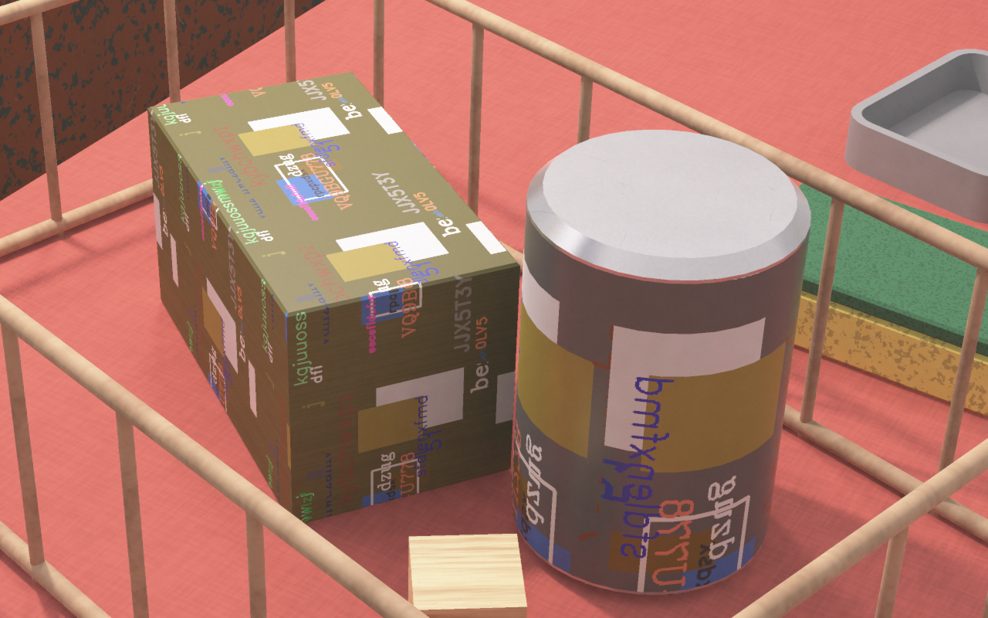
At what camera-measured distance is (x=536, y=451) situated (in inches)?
21.25

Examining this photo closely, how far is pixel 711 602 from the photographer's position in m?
0.549

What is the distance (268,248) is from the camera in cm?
55.6

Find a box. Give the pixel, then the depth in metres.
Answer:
(334, 293), 0.538 metres

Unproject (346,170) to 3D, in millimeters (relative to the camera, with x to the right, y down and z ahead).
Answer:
(-44, -41, 594)

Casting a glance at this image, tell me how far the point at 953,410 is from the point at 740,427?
0.077m

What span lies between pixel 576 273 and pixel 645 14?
0.387m

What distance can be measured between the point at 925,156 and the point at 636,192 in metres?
0.247

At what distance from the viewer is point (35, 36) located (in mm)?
654

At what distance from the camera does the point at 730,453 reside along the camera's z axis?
0.524 m

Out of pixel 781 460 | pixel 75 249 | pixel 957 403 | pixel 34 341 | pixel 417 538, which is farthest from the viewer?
pixel 75 249

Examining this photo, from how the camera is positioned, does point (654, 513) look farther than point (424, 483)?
No

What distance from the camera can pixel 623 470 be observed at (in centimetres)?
52.2

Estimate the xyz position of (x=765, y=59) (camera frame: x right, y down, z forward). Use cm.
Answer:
(11.3, -10.4, 83.1)

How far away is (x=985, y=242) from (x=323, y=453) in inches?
9.49

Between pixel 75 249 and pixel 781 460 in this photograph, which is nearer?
pixel 781 460

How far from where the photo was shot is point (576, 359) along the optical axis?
20.14 inches

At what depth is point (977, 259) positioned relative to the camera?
21.07 inches
